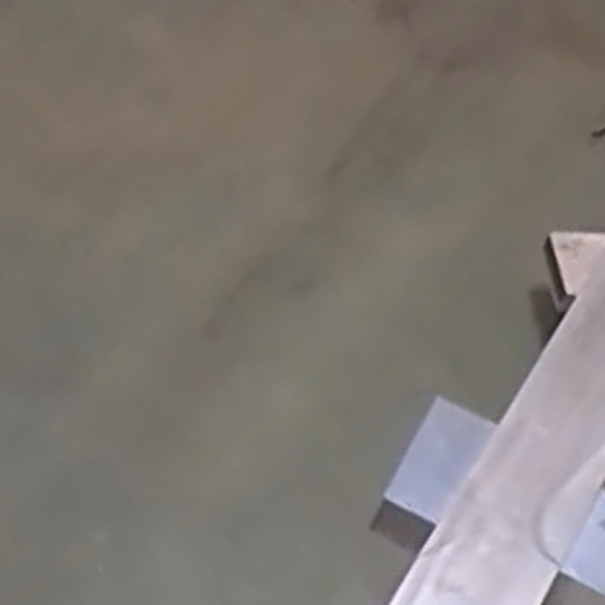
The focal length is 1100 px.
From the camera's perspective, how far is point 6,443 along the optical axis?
182.2 cm

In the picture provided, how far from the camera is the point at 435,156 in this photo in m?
2.41

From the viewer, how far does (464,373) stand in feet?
6.35

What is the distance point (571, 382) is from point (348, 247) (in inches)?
39.99

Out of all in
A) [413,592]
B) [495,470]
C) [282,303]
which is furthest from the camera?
[282,303]

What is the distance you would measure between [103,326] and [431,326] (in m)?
0.58

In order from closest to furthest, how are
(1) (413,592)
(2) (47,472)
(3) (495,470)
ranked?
(1) (413,592) < (3) (495,470) < (2) (47,472)

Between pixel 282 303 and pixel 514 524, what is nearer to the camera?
pixel 514 524

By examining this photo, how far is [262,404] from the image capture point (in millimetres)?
1849

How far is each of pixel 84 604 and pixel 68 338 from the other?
530 mm

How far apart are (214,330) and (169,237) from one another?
0.21 meters

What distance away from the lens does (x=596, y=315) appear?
108.8 cm

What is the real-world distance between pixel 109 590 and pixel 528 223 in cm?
116.7

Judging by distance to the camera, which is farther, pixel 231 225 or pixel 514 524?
pixel 231 225

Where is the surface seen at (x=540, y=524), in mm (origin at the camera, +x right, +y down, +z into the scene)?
(194, 183, 919)

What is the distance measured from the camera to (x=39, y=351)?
191.5 centimetres

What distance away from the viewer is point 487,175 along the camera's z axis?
2351mm

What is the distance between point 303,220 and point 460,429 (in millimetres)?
1100

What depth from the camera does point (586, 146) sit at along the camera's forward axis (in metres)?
2.40

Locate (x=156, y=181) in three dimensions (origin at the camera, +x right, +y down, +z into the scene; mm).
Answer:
(-277, -228, 2078)

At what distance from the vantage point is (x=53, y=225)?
6.631 feet

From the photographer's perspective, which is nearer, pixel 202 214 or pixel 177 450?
pixel 177 450

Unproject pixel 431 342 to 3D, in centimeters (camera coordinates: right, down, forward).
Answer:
(22.3, 7.1, 194.8)
